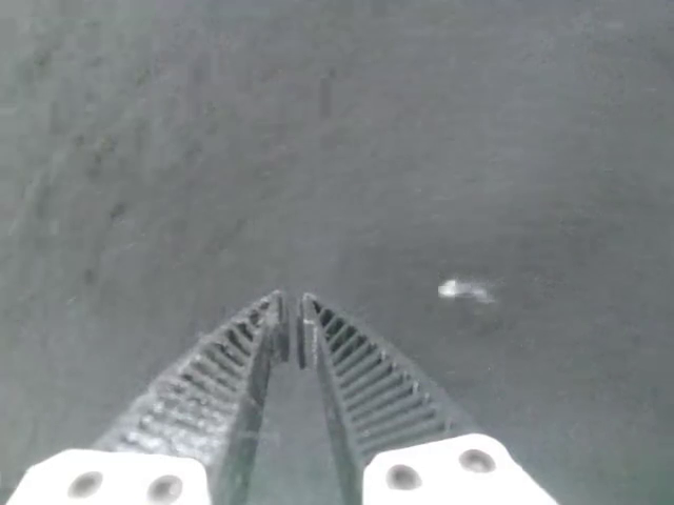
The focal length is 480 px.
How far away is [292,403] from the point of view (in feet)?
0.501

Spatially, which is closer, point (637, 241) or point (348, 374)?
point (348, 374)

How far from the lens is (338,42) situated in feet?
0.511

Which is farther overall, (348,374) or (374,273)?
(374,273)

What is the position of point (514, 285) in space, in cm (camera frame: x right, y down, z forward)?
(5.6, 1.2, 14.8)

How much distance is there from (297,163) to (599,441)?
0.126 m

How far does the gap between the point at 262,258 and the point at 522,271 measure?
82 mm

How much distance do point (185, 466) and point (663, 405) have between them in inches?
5.56

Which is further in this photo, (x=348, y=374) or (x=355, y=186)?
(x=355, y=186)

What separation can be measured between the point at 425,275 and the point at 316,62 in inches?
3.05

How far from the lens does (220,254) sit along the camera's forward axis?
0.157 metres

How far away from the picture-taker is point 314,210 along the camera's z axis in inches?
6.08

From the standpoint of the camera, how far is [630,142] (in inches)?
5.78

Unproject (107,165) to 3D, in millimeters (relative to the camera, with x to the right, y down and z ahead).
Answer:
(-75, -27, 161)

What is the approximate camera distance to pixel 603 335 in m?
0.145

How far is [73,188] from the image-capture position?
16.1cm

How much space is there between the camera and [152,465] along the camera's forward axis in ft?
0.239

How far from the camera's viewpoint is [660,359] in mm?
144

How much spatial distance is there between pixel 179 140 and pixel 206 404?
9.9cm

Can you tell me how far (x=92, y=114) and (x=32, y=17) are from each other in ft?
0.136

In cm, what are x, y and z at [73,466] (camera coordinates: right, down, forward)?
(-3.9, 3.4, 7.3)
